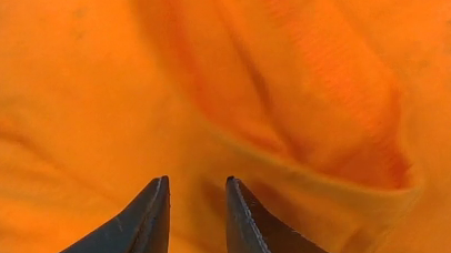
Q1. How far ahead along the tool axis is the orange t-shirt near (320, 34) from the TCP in centimetres? A rough figure will do.
A1. About 4 cm, forward only.

Q2. quick check: the orange t-shirt left or right of the tool tip
A2. right

